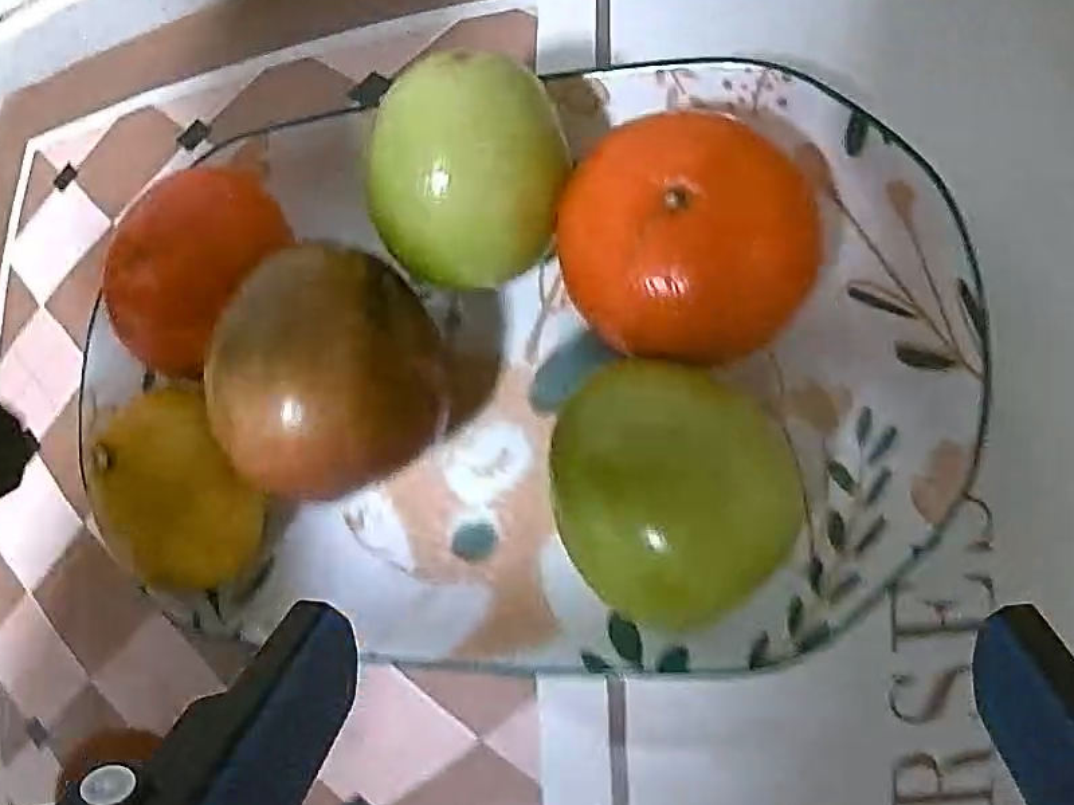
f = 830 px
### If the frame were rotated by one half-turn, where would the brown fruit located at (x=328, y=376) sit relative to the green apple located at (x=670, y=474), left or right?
Right.

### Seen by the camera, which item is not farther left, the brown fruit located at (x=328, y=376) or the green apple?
The green apple.

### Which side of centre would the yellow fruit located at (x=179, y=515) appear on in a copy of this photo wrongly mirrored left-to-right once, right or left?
Right.

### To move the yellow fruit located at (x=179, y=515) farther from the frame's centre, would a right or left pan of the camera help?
Right.

